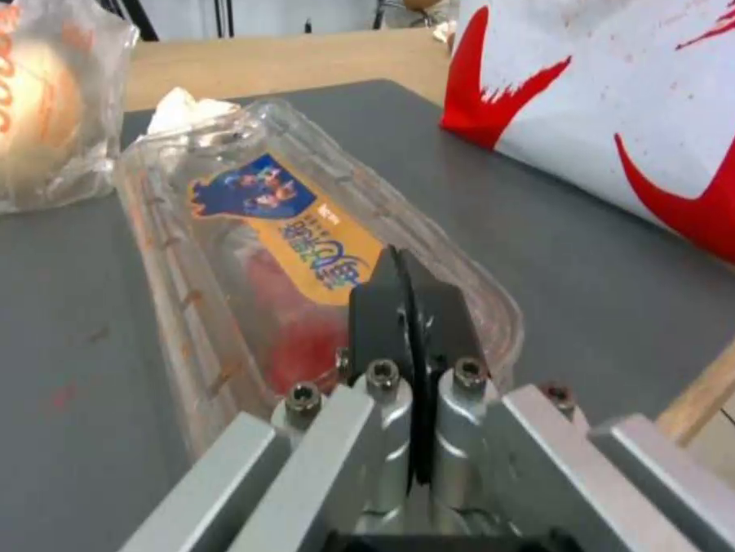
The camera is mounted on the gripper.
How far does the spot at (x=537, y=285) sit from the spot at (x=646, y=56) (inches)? I'd say 4.5 inches.
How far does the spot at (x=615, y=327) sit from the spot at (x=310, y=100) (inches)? I'd say 12.7 inches.
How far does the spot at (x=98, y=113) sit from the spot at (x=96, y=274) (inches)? I'd say 3.8 inches.
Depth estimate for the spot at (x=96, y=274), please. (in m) 0.196 metres.
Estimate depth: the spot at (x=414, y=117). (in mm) Around 402 millimetres.
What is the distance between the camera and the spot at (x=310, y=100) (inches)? The spot at (x=310, y=100) sits about 16.2 inches away.
